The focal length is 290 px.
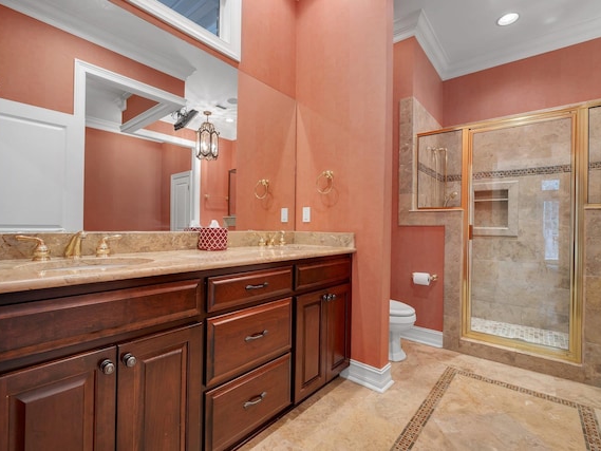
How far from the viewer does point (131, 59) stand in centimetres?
154

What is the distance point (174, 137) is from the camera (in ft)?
5.67

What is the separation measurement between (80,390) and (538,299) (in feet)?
10.9

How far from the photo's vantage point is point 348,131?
6.73ft

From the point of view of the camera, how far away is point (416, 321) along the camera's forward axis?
2.74 meters

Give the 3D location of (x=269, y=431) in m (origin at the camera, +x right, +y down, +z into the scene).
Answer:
(-0.15, 1.04, 1.50)

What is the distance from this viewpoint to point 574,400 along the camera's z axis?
1.77 meters

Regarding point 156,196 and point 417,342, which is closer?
point 156,196

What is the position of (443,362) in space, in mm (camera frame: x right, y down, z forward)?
(1119, 1075, 2278)

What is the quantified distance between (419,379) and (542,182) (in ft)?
6.85

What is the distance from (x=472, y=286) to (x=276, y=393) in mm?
1993

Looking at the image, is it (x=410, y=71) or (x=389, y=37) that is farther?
(x=410, y=71)

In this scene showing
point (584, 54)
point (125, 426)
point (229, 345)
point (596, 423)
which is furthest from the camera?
point (584, 54)

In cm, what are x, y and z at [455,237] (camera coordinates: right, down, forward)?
(135, 10, 253)

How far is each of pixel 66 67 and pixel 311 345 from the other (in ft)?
5.94

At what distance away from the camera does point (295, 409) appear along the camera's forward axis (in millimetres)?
1676

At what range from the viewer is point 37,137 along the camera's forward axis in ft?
4.14

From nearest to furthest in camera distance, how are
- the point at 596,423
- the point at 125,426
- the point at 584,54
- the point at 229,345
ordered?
the point at 125,426, the point at 229,345, the point at 596,423, the point at 584,54

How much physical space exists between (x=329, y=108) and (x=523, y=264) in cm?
235

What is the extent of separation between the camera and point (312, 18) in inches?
90.7

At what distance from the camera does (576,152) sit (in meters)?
2.13

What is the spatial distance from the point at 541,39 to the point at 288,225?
3121 mm

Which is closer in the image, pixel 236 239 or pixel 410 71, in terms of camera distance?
pixel 236 239
